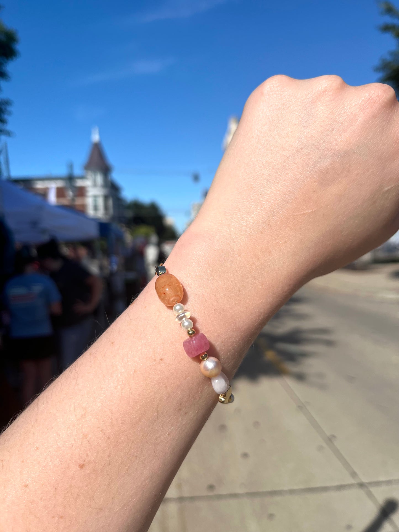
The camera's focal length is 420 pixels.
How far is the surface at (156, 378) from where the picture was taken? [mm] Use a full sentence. From the lens, the surface at (156, 378) is about 860 millimetres away.
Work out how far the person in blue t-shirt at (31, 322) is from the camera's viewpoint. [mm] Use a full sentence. The person in blue t-shirt at (31, 322) lies at roughly 3658 millimetres from the camera.
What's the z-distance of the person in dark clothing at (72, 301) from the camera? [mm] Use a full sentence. The camera sees the person in dark clothing at (72, 301) at a depth of 4142 millimetres.
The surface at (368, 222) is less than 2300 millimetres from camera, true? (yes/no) yes
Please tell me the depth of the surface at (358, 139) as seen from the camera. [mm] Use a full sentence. From the lens, the surface at (358, 139) is about 931 millimetres away.
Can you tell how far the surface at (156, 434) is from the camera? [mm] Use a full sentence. From where the picture was taken, the surface at (156, 434) is about 850 millimetres away.
